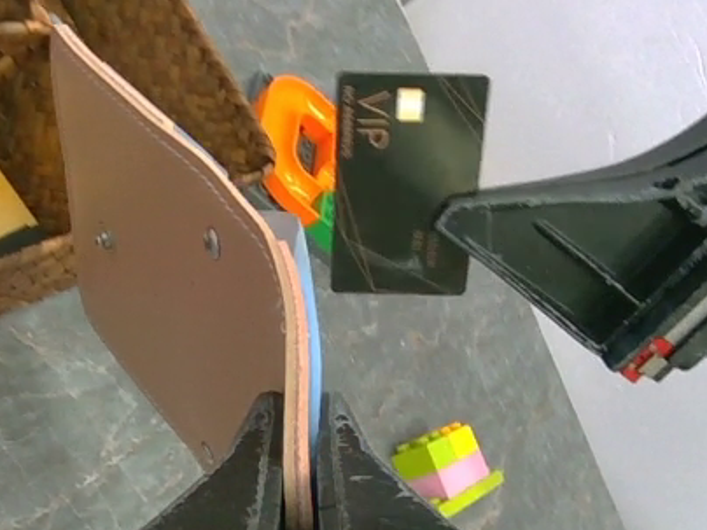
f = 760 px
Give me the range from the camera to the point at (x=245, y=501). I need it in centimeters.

Maybe 9.0cm.

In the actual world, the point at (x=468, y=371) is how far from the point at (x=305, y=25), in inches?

Close to 13.5in.

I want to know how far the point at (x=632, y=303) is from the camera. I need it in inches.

The depth is 11.2in.

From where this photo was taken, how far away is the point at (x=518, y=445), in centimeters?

It's about 66.5cm away.

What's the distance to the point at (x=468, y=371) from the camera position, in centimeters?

65.0cm or so.

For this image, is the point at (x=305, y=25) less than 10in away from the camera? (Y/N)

N

